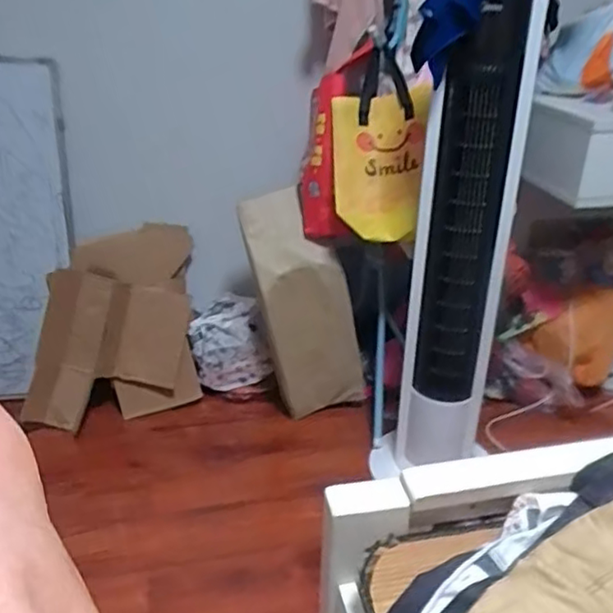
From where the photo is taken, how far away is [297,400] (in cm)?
166.4

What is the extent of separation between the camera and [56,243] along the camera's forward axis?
1516mm

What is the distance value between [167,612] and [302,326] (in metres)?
0.69

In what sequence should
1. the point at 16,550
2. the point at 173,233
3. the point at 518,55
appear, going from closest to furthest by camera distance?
the point at 16,550, the point at 518,55, the point at 173,233

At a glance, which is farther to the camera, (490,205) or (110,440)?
(110,440)

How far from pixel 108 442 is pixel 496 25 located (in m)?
1.30

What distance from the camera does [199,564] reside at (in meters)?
1.26

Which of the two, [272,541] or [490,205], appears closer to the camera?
[490,205]

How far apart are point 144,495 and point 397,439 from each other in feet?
1.90

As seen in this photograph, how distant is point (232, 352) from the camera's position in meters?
1.67

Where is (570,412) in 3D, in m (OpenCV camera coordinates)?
(0.680, 0.272, 1.651)

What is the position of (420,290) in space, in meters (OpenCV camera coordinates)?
(0.232, -0.033, 1.306)

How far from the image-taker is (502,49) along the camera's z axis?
3.521ft

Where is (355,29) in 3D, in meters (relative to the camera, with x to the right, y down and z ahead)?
(0.120, -0.678, 1.573)

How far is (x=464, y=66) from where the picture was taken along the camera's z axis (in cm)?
111.7

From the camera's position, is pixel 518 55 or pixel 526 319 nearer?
pixel 518 55

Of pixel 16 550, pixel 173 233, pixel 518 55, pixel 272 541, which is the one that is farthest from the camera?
pixel 173 233

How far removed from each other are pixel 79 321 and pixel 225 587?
0.74 m

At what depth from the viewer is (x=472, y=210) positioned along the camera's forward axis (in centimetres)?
115.9

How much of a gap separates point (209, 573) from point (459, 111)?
988mm

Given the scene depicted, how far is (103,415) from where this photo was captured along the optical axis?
5.404 feet

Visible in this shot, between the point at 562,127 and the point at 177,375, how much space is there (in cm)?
107.2

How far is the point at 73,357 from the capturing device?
161.4 cm
